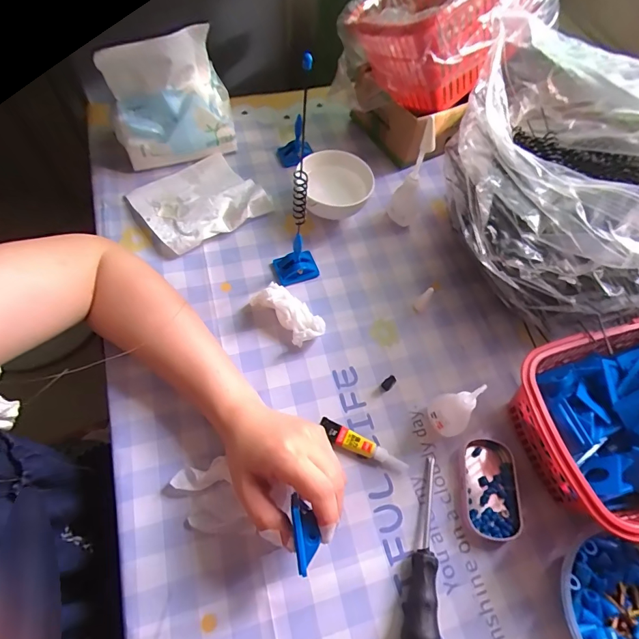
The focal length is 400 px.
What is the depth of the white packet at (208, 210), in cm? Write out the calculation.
Opposite edges: (149, 228), (252, 180)
Physical size ≈ 13.1 cm
Apparent size = √((252 − 149)² + (228 − 180)²) = 114 px
Depth = focal length × physical size ÷ apparent size = 400 × 13.1 ÷ 114 = 46.0 cm
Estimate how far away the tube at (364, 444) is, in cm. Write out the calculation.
Opposite edges: (320, 424), (408, 467)
Physical size ≈ 8.7 cm
Apparent size = √((408 − 320)² + (467 − 424)²) = 98 px
Depth = focal length × physical size ÷ apparent size = 400 × 8.7 ÷ 98 = 35.5 cm
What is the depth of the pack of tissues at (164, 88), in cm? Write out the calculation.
Opposite edges: (151, 38), (185, 162)
Physical size ≈ 14.7 cm
Apparent size = √((185 − 151)² + (162 − 38)²) = 129 px
Depth = focal length × physical size ÷ apparent size = 400 × 14.7 ÷ 129 = 45.6 cm
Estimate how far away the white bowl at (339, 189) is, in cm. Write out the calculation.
Opposite edges: (307, 185), (374, 185)
Physical size ≈ 7.9 cm
Apparent size = 374 − 307 = 67 px
Depth = focal length × physical size ÷ apparent size = 400 × 7.9 ÷ 67 = 47.2 cm
